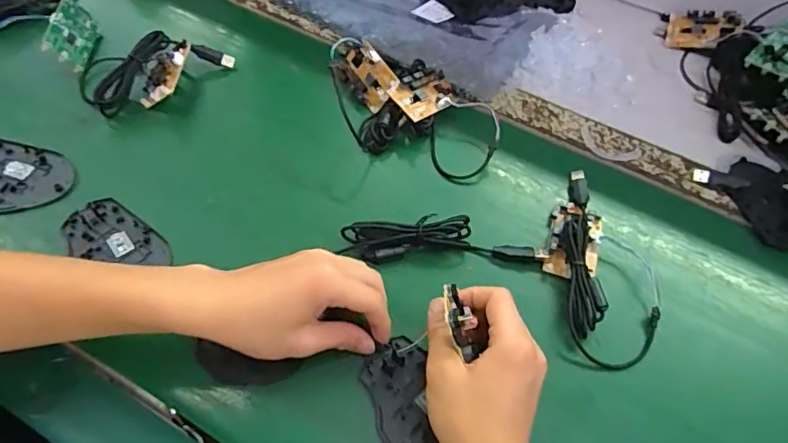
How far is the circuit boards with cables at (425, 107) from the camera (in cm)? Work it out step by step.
Opposite edges: (330, 73), (501, 135)
Actual size ≈ 18.4 cm
Apparent size = √((501 − 330)² + (135 − 73)²) = 182 px
Focal length ≈ 530 px
Distance from the camera = focal length × actual size / apparent size = 530 × 18.4 / 182 = 53.6 cm
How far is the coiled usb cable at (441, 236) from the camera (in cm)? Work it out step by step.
Opposite edges: (337, 251), (542, 250)
Actual size ≈ 17.7 cm
Apparent size = √((542 − 337)² + (251 − 250)²) = 205 px
Distance from the camera = focal length × actual size / apparent size = 530 × 17.7 / 205 = 45.8 cm
